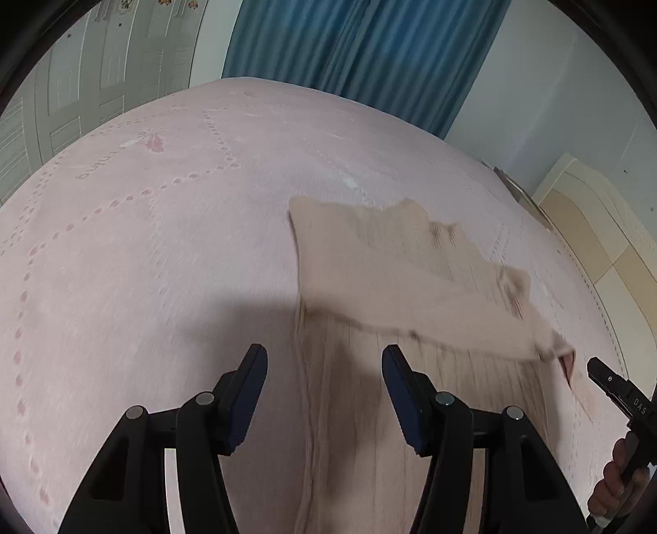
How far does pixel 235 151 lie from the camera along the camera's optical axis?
0.379 m

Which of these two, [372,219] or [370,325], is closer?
[370,325]

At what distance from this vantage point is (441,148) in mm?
1004

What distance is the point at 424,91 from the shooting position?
4.655ft

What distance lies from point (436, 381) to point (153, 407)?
240 millimetres

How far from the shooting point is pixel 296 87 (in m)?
0.998

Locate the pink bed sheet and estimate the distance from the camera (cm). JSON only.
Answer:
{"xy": [143, 267], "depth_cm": 20.2}

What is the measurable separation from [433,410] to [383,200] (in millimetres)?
386

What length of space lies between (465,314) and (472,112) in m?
2.102

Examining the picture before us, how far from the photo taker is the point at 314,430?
16.3cm

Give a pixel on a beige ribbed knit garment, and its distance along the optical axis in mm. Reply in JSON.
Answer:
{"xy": [410, 279], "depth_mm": 290}

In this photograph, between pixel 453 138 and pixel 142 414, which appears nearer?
pixel 142 414

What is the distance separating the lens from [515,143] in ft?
5.026

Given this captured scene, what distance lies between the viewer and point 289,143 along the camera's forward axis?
0.452m

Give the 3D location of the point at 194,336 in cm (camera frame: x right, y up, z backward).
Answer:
(-10.8, -4.1, -18.4)

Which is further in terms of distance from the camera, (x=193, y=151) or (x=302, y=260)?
(x=193, y=151)

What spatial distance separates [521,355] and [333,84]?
1.943 metres

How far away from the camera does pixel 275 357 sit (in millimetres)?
190

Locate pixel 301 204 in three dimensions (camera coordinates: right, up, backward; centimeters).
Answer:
(-3.3, 10.5, -32.3)
